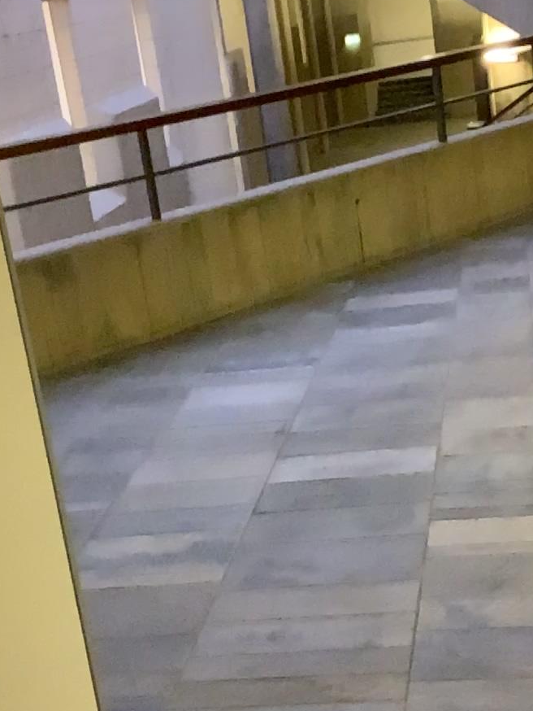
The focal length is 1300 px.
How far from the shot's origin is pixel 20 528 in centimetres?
211

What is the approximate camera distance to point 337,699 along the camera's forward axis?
104 inches

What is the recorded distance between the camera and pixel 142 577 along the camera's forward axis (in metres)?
3.33

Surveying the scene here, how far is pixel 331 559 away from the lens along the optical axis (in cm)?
327

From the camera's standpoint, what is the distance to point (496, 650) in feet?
8.91

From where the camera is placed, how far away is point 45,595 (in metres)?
2.19

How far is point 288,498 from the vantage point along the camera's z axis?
3.68 metres
